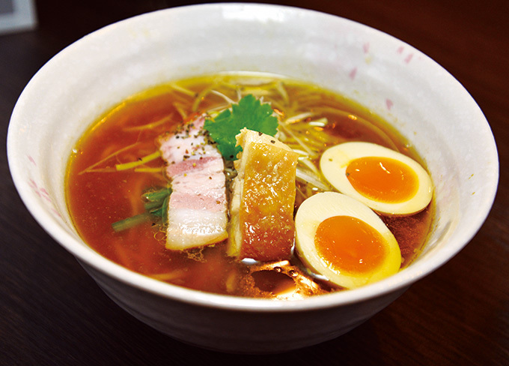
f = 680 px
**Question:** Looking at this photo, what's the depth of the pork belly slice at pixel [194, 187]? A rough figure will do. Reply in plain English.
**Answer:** 12 inches from the camera.

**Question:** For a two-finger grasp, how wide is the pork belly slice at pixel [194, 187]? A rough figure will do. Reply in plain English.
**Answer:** I'd put it at 1 inch.

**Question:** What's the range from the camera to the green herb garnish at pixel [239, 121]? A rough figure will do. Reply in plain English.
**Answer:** The green herb garnish at pixel [239, 121] sits about 13 inches away.

